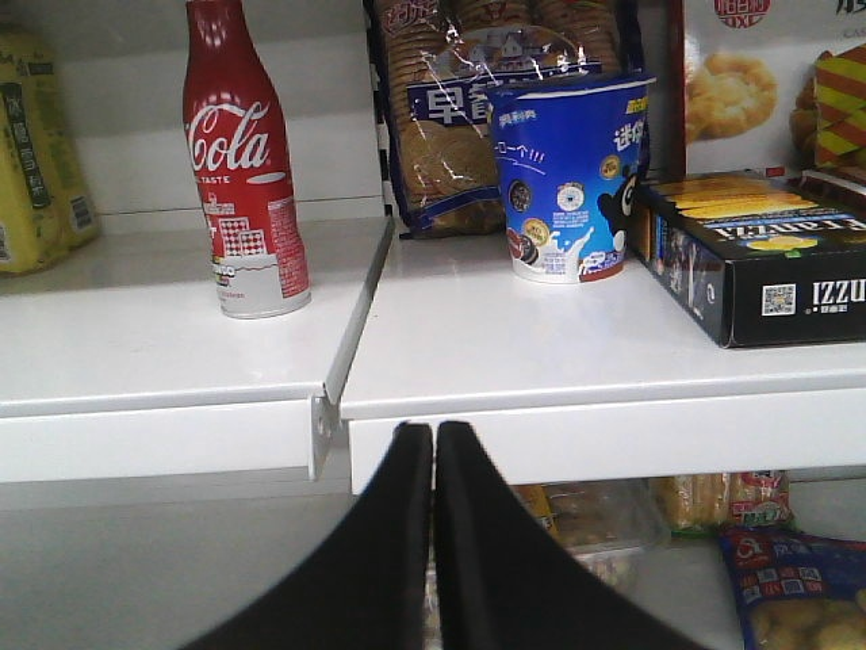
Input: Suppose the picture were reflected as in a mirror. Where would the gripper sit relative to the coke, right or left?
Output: left
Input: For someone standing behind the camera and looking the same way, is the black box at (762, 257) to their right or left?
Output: right
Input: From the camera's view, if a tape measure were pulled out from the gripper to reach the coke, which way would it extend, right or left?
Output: left
